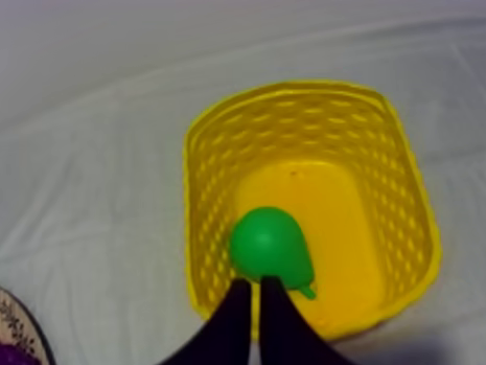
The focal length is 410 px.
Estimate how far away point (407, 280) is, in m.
0.314
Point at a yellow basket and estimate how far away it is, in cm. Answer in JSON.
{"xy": [305, 88], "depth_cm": 35.3}
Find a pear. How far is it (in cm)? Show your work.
Location: (269, 246)
Edges: (230, 233), (311, 258)
Size in the image = √((311 - 230)² + (258 - 233)²) = 85 px
True size ≈ 7.1 cm
Distance = focal length × true size / size in the image = 410 × 7.1 / 85 = 34.2 cm
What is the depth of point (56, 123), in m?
0.494
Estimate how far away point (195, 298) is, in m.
0.261
